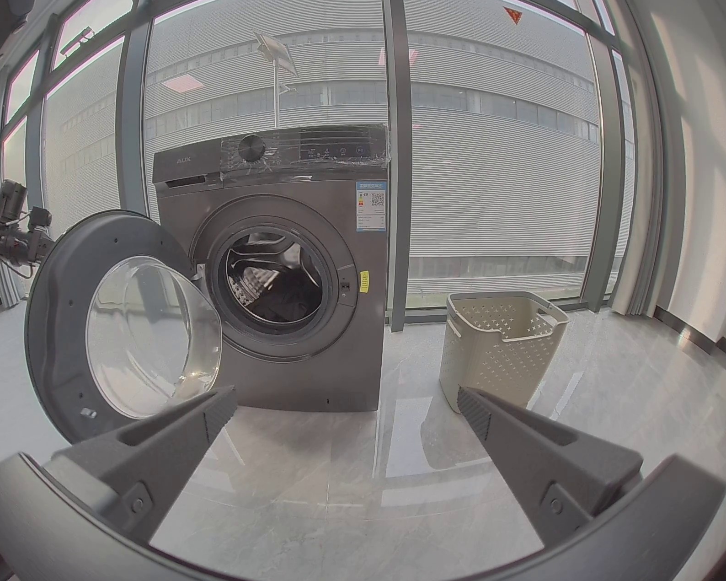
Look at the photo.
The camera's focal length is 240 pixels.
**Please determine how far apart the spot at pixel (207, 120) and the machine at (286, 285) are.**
About 42.0in

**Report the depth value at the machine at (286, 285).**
About 24.5in

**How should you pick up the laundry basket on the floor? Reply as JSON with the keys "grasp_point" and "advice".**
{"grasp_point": "the rim by a handle opening", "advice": "Grip the rim at a handle opening, close gently so the plastic doesn't bend, and lift it straight up while keeping it level."}

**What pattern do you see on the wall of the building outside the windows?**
Fine horizontal lines

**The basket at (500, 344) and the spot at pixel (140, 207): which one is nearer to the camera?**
The basket at (500, 344)

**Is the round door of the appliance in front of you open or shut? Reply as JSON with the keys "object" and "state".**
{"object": "round appliance door", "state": "open"}

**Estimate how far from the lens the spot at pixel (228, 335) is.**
About 24.4in

